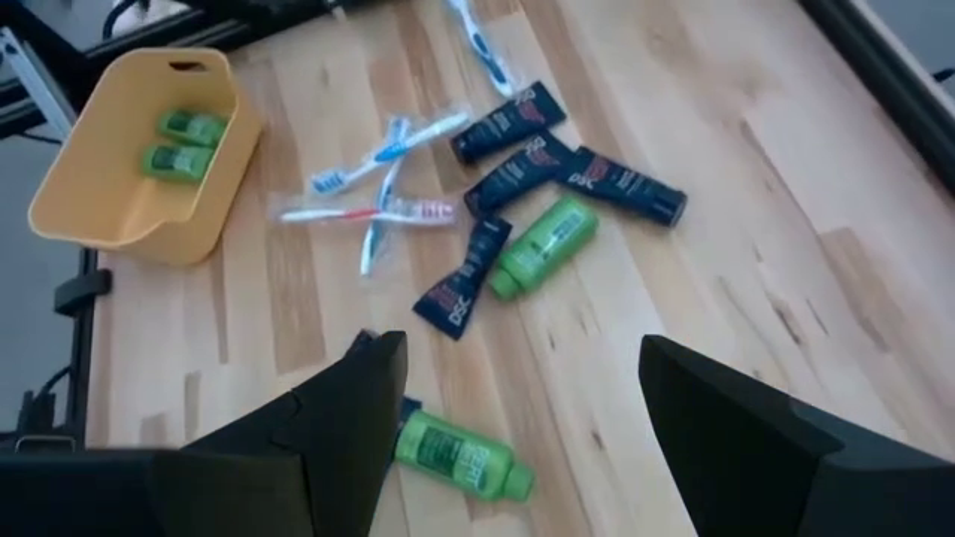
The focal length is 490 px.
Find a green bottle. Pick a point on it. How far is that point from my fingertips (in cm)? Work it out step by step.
Where the fingertips would meet: pixel (525, 353), depth: about 10.9 cm
Green bottle: pixel (561, 230), depth: about 37.3 cm
Forward = object depth - fingertip depth = 37.3 - 10.9 = 26.4 cm
Right of the fingertips: about 5.3 cm
Down from the fingertips: about -5.0 cm
Distance = sqrt(forward^2 + right^2 + down^2) = sqrt(26.4^2 + 5.3^2 + (-5.0)^2) = 27.4 cm
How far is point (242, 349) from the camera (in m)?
0.42
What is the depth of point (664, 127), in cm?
41.7
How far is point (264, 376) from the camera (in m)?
0.41
